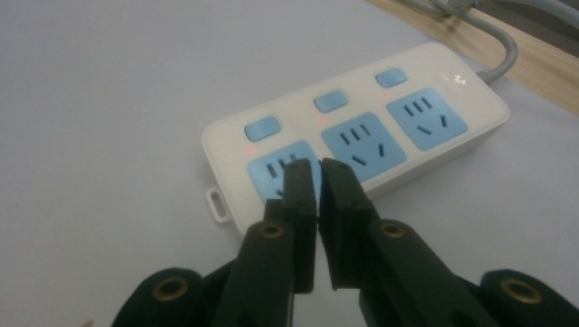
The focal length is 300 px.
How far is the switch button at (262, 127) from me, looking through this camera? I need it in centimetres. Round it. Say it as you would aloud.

sixteen centimetres

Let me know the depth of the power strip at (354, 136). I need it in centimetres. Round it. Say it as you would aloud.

sixteen centimetres

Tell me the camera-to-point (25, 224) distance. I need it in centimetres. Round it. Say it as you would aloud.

sixteen centimetres

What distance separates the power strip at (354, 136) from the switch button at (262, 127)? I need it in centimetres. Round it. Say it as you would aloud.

five centimetres

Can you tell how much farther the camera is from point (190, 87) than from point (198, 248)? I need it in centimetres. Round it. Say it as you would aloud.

five centimetres

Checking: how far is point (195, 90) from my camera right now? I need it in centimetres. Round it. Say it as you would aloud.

twenty-one centimetres

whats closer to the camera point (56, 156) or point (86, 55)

point (56, 156)

